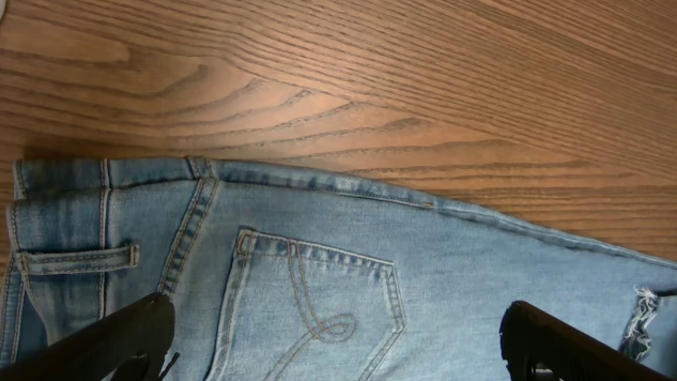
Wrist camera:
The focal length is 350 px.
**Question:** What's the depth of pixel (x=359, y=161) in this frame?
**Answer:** Its depth is about 9.6 inches.

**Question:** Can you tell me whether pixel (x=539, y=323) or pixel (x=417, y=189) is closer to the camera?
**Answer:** Looks like pixel (x=539, y=323).

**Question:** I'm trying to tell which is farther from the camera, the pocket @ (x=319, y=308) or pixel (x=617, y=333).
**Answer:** Pixel (x=617, y=333), I'd say.

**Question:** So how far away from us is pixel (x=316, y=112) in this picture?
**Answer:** I'd estimate 9.0 inches.

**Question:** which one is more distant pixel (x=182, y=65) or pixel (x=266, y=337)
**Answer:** Pixel (x=266, y=337) is deeper.

